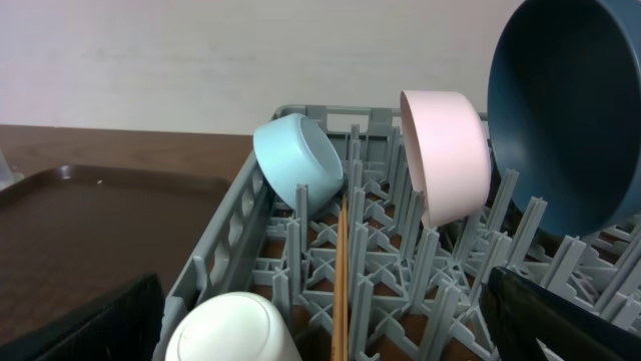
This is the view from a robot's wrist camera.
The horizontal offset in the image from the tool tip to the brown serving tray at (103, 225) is 25.8 centimeters left.
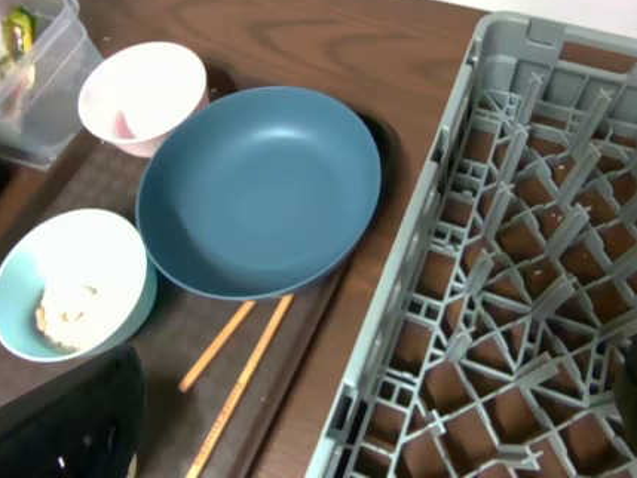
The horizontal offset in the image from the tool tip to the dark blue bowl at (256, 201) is 10.8 centimeters left.
